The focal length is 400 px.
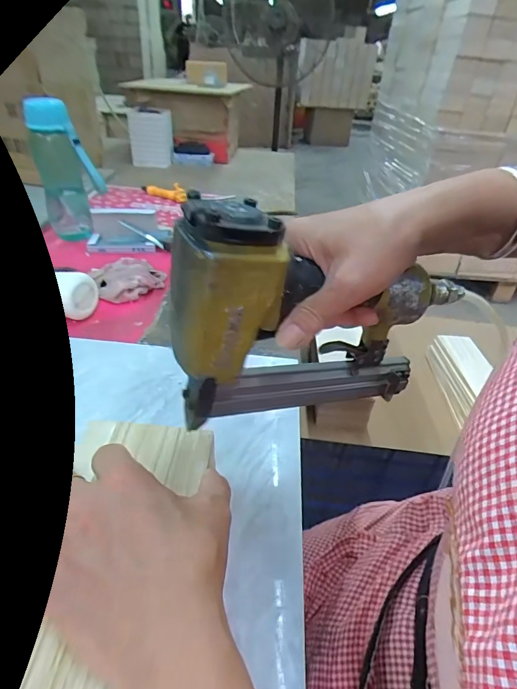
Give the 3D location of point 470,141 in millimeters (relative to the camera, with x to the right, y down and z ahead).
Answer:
(900, -861, 1675)

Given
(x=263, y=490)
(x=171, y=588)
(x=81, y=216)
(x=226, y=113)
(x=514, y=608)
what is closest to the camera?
(x=514, y=608)

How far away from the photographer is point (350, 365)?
0.34m

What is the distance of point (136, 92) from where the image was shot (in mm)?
1197

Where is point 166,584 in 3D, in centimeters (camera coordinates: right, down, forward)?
(-4.3, 11.2, 18.5)

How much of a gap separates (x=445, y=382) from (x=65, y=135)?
0.88m

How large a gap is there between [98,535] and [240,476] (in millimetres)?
172

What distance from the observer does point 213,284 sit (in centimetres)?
21.2

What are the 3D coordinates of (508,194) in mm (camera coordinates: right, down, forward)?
(158, -95, 250)

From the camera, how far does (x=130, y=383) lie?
451mm

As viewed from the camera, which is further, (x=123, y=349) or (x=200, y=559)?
(x=123, y=349)

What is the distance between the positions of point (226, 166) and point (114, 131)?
3.702 feet

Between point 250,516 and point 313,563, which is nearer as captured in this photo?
point 250,516

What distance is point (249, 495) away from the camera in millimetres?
349

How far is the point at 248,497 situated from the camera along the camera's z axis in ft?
1.14

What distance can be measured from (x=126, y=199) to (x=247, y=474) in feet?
2.80

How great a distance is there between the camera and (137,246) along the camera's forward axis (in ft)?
2.45

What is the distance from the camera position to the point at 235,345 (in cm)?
24.1

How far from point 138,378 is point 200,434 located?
0.17 metres

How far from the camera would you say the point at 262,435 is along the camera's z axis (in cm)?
40.1

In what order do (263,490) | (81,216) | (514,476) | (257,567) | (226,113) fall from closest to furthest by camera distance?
(514,476) → (257,567) → (263,490) → (81,216) → (226,113)

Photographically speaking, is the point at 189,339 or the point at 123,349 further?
the point at 123,349

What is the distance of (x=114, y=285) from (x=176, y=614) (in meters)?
0.52
